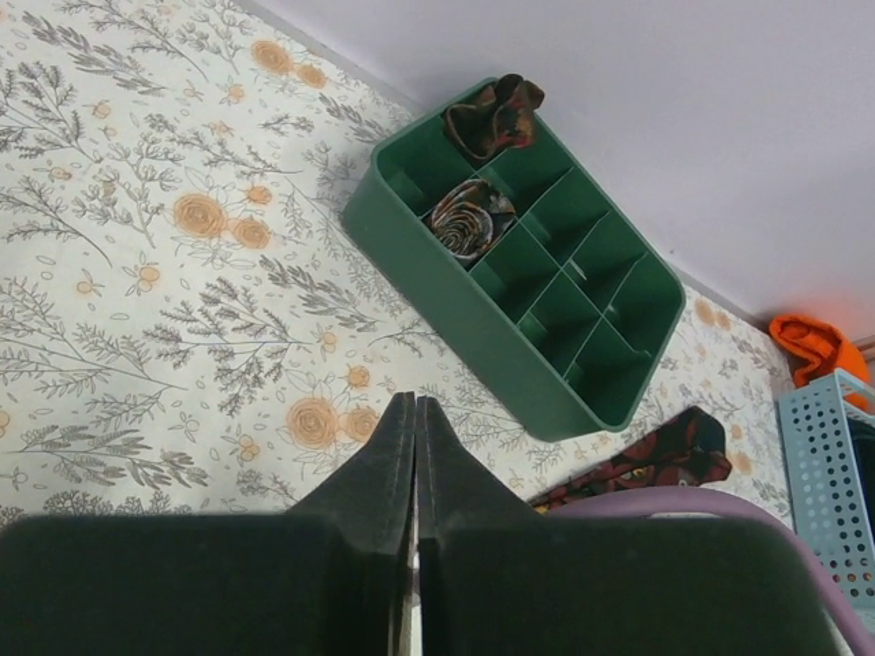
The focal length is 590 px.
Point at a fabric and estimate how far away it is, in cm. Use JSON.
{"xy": [487, 122], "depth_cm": 53.4}
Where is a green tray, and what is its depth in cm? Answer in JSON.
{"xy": [555, 317], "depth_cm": 57.7}
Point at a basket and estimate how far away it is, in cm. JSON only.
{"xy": [829, 511], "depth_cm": 66.7}
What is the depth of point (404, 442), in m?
0.11
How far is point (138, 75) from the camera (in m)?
0.47
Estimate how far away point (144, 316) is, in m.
0.40
